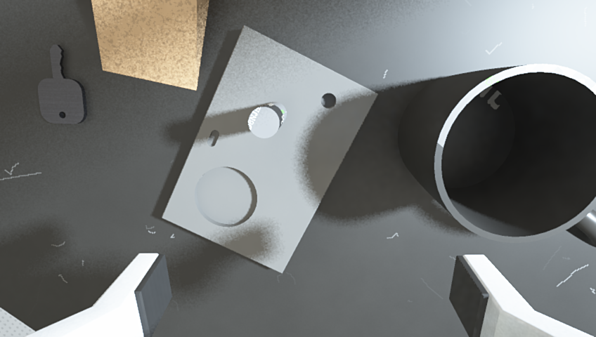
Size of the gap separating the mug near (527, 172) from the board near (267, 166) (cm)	1.9 cm
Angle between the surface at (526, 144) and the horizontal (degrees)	87°
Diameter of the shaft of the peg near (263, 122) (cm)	1.3 cm
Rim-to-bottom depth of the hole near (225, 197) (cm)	0.4 cm
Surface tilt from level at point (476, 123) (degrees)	0°
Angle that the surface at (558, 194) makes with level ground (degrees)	89°
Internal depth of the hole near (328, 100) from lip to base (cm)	0.7 cm
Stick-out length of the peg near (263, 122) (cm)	4.7 cm
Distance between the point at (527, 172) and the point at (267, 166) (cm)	13.8 cm
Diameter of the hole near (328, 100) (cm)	0.8 cm
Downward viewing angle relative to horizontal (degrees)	77°
